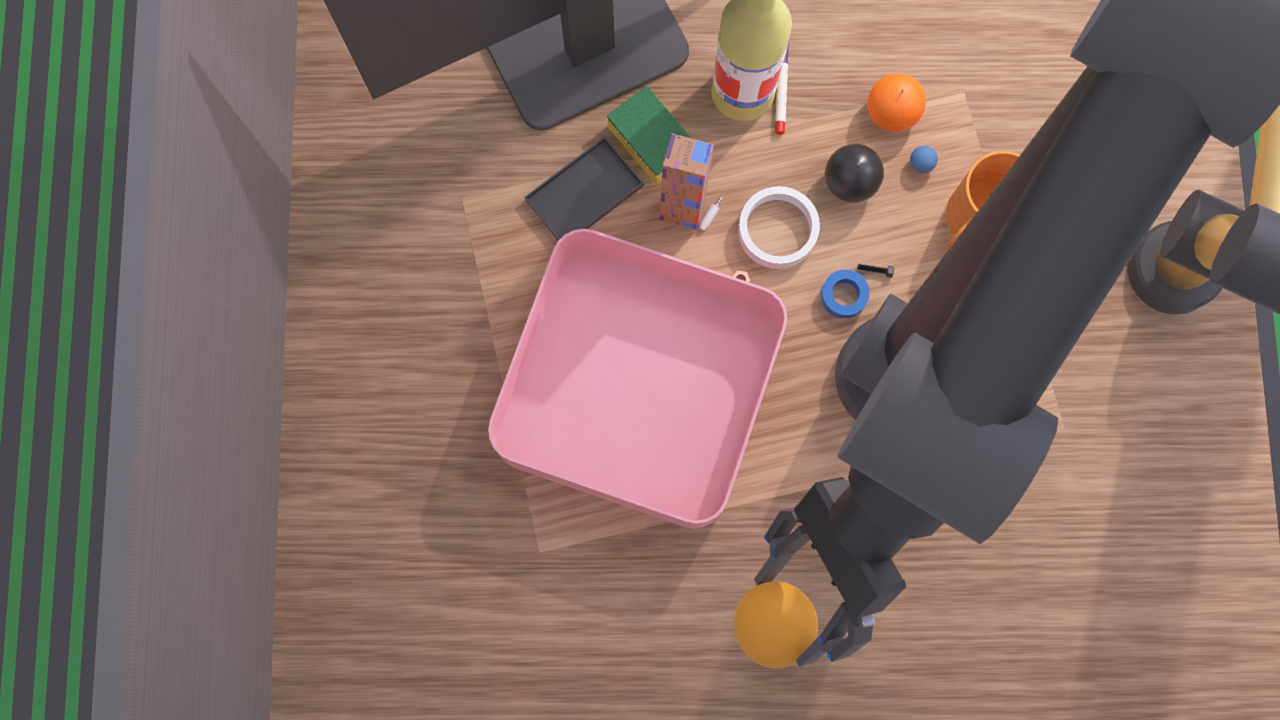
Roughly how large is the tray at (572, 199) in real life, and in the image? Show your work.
True size ≈ 12.2 cm
Edge pixels: (543, 222), (624, 161)
Apparent size = √((624 - 543)² + (222 - 161)²) = 101 px
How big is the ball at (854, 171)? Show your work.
True size ≈ 6.6 cm
Edge pixels: (854, 144), (854, 202)
Apparent size = 202 - 144 = 58 px
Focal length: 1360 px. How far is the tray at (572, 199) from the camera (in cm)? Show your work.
Depth = focal length × true size / apparent size = 1360 × 12.2 / 101 = 164.3 cm
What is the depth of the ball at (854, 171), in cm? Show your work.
Depth = focal length × true size / apparent size = 1360 × 6.6 / 58 = 154.8 cm
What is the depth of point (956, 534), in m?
1.525
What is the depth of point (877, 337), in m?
1.420
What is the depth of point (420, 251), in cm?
158.9
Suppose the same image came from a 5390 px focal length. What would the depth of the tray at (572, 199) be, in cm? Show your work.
Depth = focal length × true size / apparent size = 5390 × 12.2 / 101 = 651.1 cm
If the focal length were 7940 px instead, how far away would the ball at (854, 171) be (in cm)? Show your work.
Depth = focal length × true size / apparent size = 7940 × 6.6 / 58 = 903.5 cm
